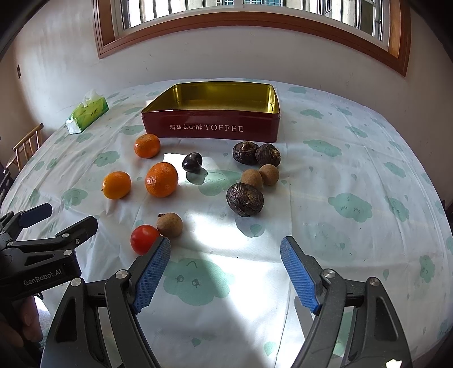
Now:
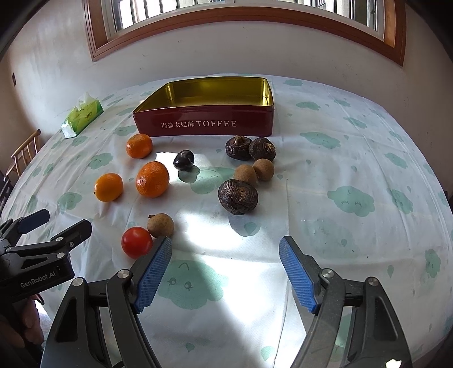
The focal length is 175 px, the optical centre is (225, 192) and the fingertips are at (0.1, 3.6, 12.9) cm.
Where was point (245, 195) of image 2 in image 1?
[252, 198]
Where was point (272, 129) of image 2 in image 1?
[277, 135]
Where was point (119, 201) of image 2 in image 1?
[126, 199]
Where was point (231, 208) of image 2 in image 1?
[239, 210]
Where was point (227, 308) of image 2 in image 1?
[233, 305]
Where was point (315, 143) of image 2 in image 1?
[318, 151]
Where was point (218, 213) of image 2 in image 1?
[225, 214]
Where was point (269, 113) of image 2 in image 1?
[275, 121]
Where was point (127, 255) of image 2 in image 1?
[136, 252]
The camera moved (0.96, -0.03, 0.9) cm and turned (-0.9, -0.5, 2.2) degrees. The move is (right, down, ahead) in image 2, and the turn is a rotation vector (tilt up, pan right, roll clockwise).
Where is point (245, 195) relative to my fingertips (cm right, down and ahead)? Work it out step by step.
In image 1: (252, 198)
Lens distortion: small
Corrected for the turn = (252, 198) rotated by (0.9, 0.5, -2.2) degrees = (254, 194)
Parallax in x = 254 - 245 = 9 px, too small to triangulate
Estimated depth ~ 16.0 cm
Right of the camera = (x - centre x) * depth / focal length = (245 - 225) * 16.0 / 175 = 1.8 cm
Down from the camera = (y - centre y) * depth / focal length = (195 - 192) * 16.0 / 175 = 0.3 cm
Offset = (right, down, depth) - fingertips = (1.8, 0.3, 16.0) - (0.1, 3.6, 12.9) = (1.7, -3.3, 3.1) cm
Is that point where the fingertips would close? no
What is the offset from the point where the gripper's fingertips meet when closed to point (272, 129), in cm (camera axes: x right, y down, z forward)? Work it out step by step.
In image 1: (277, 135)
Lens distortion: small
Corrected for the turn = (277, 135) rotated by (0.9, 0.5, -2.2) degrees = (277, 130)
Parallax in x = 277 - 272 = 5 px, too small to triangulate
Estimated depth ~ 25.1 cm
Right of the camera ~ 7.2 cm
Down from the camera ~ -9.8 cm
Offset = (right, down, depth) - fingertips = (7.2, -9.8, 25.1) - (0.1, 3.6, 12.9) = (7.1, -13.4, 12.2) cm
Is that point where the fingertips would close? no
